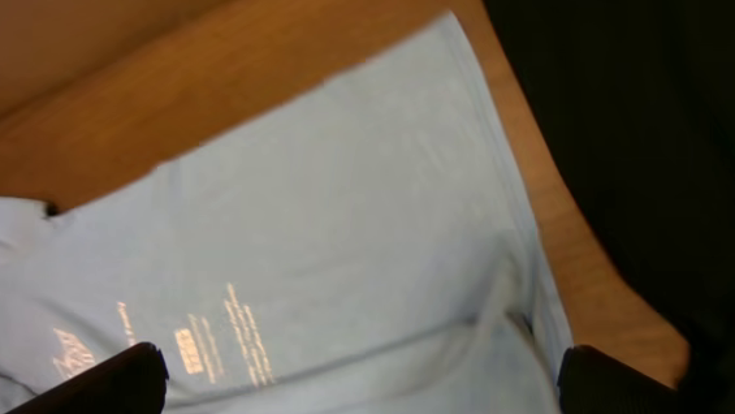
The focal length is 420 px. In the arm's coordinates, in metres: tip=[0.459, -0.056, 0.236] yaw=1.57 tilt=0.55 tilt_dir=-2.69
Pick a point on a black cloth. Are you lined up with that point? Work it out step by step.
Black cloth: pixel (644, 56)
Where the gripper would land: (443, 275)
Offset right in the image ≈ 0.142 m
Offset up in the image ≈ 0.158 m
Image right, in the arm's axes = (cos(yaw), sin(yaw)) = (cos(1.57), sin(1.57)) = (0.001, 1.000)
Image up, in the arm's axes = (-sin(yaw), cos(yaw)) = (-1.000, 0.001)
Move = offset right · image right + offset up · image up = 0.142 · (0.001, 1.000) + 0.158 · (-1.000, 0.001) = (-0.158, 0.142) m
Goal = tip + move = (0.459, -0.056) + (-0.158, 0.142) = (0.301, 0.086) m
Length of the move = √((-0.158)² + 0.142²) = 0.212 m
Lined up (within 0.02 m)? 0.212 ≥ 0.02, so no
